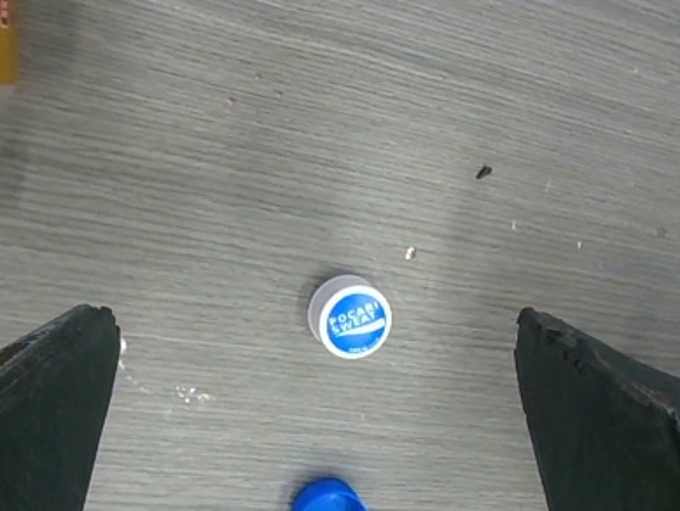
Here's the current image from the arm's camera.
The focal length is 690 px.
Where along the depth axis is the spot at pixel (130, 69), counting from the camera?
The depth is 23 cm.

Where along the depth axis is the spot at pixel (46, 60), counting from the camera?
The depth is 23 cm.

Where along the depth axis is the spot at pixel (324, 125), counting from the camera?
The depth is 26 cm.

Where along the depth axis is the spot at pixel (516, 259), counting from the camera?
The depth is 29 cm.

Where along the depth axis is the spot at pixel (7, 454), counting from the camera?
The depth is 10 cm.

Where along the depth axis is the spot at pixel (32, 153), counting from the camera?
The depth is 23 cm.

